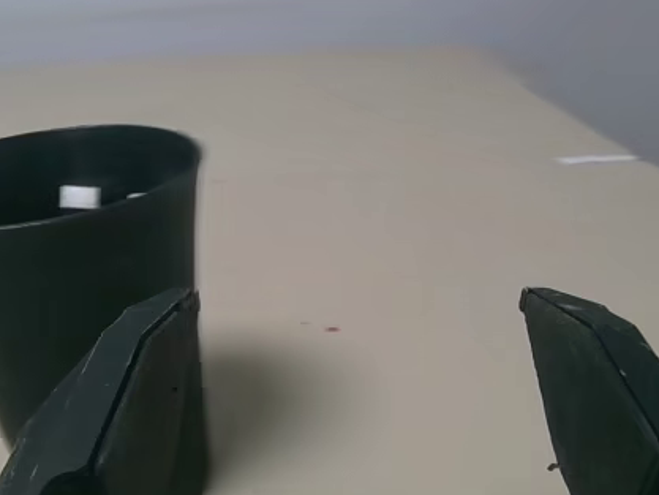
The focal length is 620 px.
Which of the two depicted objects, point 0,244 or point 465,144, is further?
point 465,144

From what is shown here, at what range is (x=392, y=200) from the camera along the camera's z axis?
17.53 inches

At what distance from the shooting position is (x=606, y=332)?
0.102 m

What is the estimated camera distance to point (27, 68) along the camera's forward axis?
0.987 meters

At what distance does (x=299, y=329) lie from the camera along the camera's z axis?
30.0cm

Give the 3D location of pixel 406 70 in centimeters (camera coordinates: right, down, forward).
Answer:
(10.7, -24.5, 87.1)

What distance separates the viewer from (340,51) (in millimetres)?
1031

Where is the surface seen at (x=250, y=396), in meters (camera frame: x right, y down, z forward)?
(-0.033, 0.062, 0.256)

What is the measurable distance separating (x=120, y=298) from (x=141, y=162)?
0.194 feet

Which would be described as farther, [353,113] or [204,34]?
[204,34]

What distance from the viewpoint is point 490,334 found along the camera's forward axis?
0.959 feet

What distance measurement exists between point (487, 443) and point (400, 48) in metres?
0.909

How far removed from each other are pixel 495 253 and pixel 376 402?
151 mm

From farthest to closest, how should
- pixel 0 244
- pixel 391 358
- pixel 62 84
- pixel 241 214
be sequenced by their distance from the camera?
pixel 62 84 → pixel 241 214 → pixel 391 358 → pixel 0 244

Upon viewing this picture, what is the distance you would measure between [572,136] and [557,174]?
0.345 ft

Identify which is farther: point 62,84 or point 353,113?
point 62,84

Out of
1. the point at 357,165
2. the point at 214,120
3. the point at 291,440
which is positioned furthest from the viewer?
the point at 214,120

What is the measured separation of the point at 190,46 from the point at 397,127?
66.7 cm

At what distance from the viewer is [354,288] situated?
1.096ft

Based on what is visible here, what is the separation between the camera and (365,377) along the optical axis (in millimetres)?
266

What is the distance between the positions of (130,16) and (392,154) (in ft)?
2.570

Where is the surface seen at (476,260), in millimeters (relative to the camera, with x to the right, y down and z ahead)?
(84, 7, 359)

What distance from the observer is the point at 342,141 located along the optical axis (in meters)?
0.573
